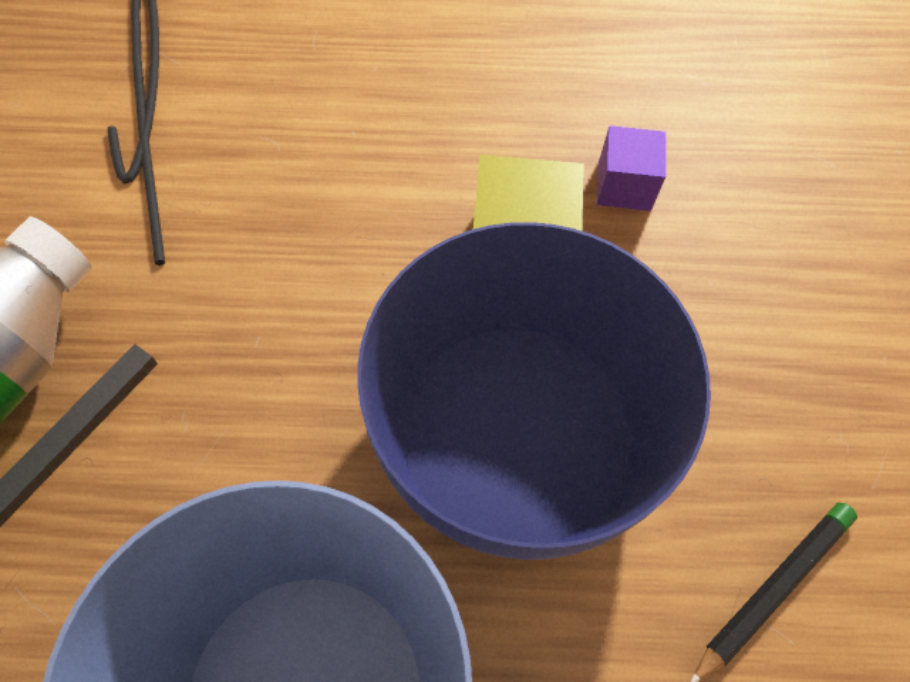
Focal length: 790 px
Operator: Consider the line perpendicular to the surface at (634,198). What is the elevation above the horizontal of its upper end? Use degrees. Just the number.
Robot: 0
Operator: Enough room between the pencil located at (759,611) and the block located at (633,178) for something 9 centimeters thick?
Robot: yes
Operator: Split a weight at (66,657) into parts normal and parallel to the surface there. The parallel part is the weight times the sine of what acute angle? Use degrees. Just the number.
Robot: 83
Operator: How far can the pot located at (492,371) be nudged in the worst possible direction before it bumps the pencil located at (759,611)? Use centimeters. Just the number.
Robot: 5
